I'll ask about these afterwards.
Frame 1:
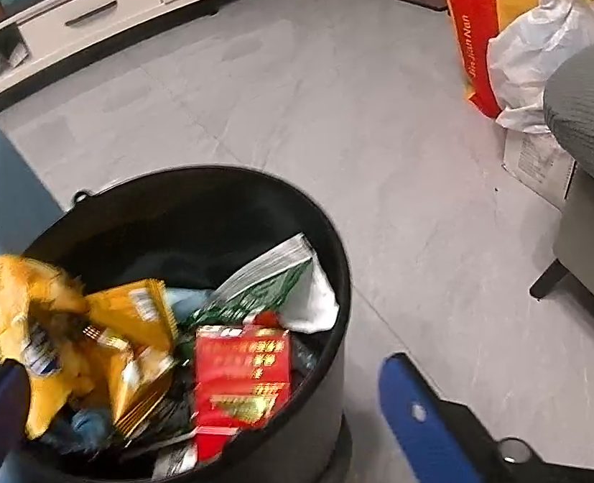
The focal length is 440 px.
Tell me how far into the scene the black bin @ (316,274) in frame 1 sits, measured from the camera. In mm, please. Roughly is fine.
258
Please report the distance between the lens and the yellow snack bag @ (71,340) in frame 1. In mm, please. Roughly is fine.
212
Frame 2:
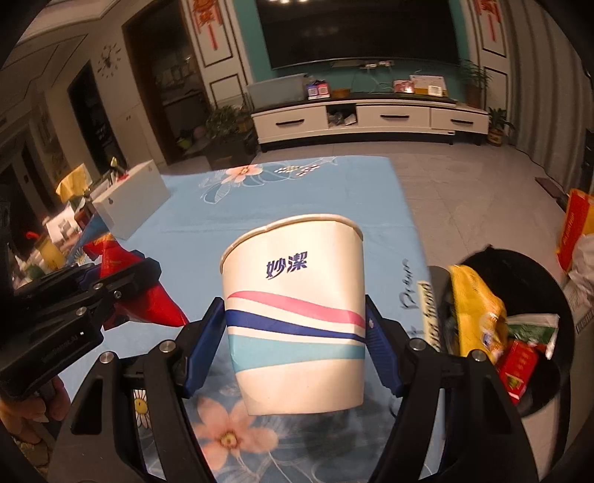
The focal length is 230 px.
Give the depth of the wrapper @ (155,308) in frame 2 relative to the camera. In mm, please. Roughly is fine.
134
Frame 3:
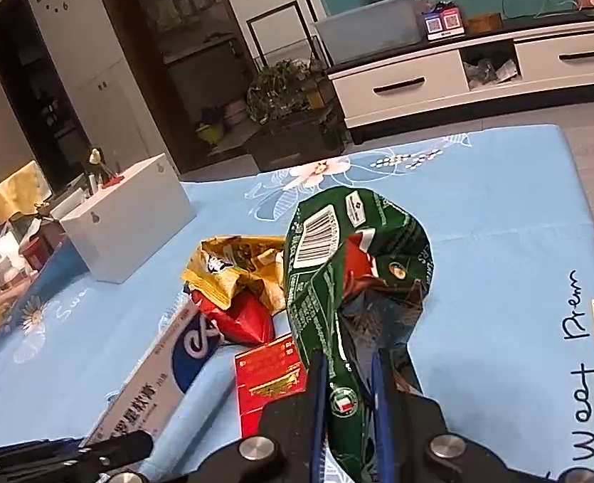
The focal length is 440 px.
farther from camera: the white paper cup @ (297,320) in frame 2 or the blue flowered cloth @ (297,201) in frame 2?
blue flowered cloth
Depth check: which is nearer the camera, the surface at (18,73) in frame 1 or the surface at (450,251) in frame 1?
surface at (450,251) in frame 1
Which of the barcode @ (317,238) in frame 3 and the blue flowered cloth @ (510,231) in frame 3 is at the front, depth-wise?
barcode
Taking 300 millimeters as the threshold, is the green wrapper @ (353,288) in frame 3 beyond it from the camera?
no
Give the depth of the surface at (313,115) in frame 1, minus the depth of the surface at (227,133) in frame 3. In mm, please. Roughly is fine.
-2486
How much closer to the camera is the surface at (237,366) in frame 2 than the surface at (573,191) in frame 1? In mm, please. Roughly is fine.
416
